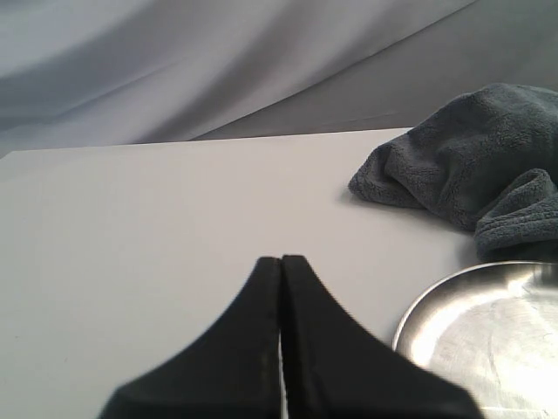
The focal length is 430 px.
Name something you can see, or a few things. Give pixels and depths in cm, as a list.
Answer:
- towel (475,161): 42.6 cm

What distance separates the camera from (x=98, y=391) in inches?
13.26

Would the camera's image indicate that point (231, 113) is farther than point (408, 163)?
Yes

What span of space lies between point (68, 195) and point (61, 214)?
49mm

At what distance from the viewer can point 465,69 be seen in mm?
1032

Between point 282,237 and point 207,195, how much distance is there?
14.5 cm

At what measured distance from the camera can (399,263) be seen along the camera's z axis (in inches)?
16.29

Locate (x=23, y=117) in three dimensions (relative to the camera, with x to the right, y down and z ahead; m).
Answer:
(-0.587, -0.167, 1.000)

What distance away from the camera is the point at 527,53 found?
1.010 m

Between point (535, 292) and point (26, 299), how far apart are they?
0.474 metres

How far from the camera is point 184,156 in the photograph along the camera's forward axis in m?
0.675

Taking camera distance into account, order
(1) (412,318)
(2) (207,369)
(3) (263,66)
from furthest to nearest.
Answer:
1. (3) (263,66)
2. (1) (412,318)
3. (2) (207,369)

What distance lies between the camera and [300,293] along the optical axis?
3.63 inches

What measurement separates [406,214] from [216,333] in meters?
0.432

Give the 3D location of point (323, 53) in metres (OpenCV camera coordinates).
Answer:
(0.106, -0.317, 1.002)

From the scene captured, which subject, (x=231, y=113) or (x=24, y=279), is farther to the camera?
(x=231, y=113)

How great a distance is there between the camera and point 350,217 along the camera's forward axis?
48.5cm

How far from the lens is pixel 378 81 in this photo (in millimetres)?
1046
